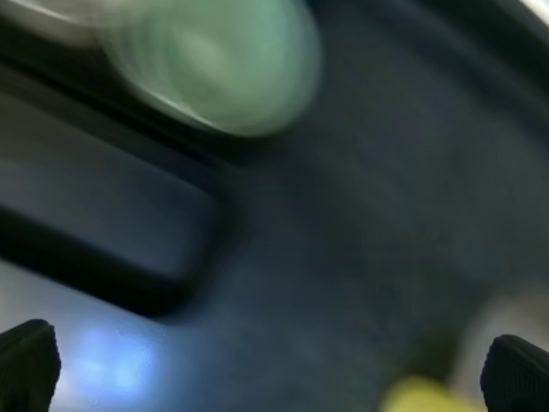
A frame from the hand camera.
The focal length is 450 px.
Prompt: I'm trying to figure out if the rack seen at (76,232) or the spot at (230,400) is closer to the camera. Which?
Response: rack seen at (76,232)

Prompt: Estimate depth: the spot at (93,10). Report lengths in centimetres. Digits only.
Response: 24.0

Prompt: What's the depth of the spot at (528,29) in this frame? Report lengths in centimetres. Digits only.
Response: 32.9

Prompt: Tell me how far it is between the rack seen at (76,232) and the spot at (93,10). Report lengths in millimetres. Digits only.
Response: 124

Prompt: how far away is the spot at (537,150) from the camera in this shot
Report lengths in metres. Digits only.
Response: 0.400

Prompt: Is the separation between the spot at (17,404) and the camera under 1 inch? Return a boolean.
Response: False

